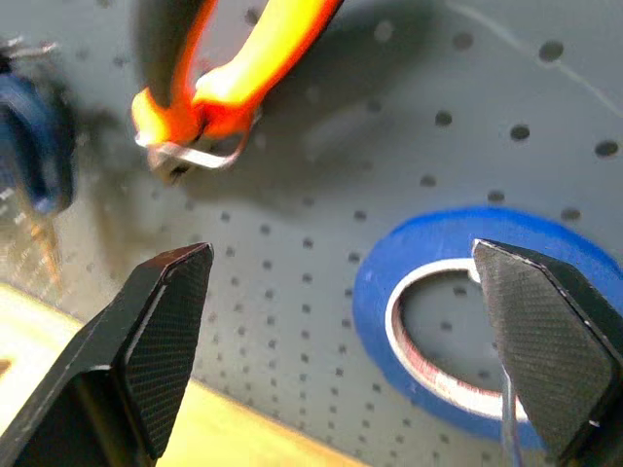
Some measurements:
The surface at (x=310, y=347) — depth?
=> The depth is 9.1 inches.
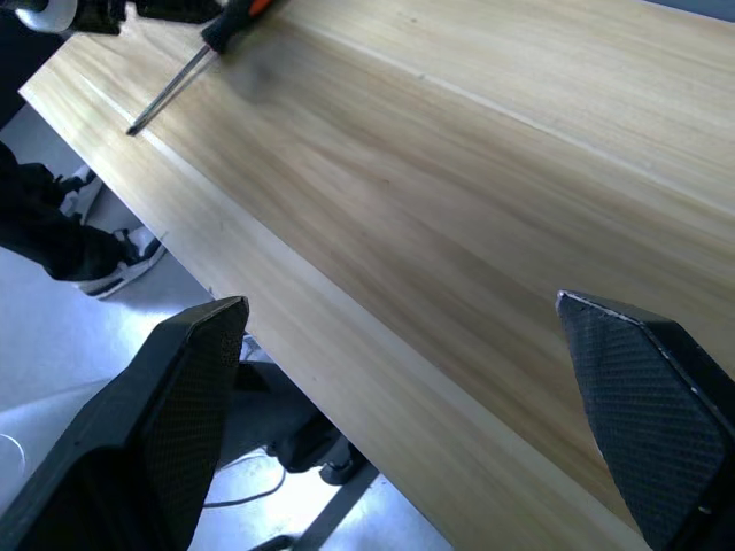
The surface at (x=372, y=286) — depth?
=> The depth is 9.7 inches.
